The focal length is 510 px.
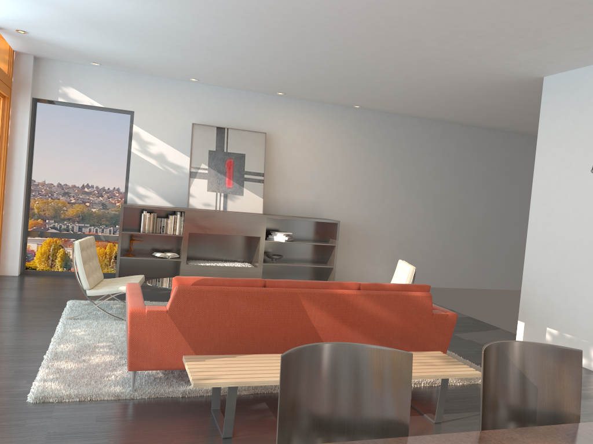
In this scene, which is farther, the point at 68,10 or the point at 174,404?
the point at 68,10

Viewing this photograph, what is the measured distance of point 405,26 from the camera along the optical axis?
15.7 feet

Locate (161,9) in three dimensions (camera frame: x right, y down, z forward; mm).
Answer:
(-1293, -1992, 4909)

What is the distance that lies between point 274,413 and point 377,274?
6.19 meters

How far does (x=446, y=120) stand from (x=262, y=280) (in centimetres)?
687

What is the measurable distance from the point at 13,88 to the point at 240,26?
395 centimetres

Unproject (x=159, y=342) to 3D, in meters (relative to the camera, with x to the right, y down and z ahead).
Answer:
(-0.93, 0.85, 3.50)

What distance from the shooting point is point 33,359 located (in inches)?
161

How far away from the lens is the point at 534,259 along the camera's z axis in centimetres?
598

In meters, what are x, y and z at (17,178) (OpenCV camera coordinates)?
(-3.96, -0.56, 7.28)

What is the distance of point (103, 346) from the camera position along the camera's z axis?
4441mm

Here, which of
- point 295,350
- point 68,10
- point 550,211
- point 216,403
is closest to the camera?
point 295,350

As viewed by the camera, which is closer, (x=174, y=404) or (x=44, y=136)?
(x=174, y=404)

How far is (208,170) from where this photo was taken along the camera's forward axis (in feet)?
26.3

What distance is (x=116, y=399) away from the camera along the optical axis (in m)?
3.45

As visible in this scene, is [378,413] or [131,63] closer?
[378,413]

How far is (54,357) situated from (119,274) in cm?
381

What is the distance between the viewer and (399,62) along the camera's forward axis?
19.6ft

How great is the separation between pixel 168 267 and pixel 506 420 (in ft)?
21.8

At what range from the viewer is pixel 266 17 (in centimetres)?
486

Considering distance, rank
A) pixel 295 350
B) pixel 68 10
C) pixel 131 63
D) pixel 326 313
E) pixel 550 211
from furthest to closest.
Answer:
pixel 131 63
pixel 550 211
pixel 68 10
pixel 326 313
pixel 295 350

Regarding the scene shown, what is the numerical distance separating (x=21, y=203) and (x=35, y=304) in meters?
2.16

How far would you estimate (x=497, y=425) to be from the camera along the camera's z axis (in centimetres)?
197
